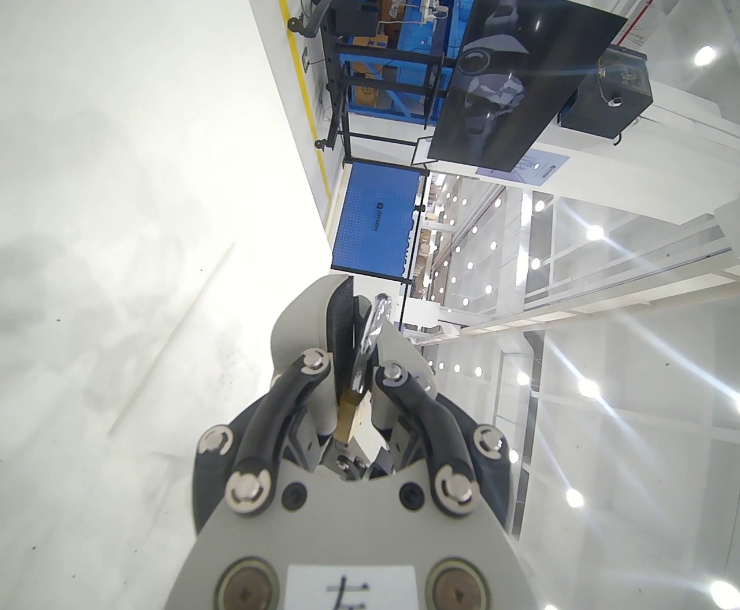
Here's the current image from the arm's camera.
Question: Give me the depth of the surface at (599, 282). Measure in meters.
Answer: around 4.59 meters

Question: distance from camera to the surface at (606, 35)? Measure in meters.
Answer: around 1.30 meters

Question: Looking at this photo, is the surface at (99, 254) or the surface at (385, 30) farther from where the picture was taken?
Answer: the surface at (385, 30)

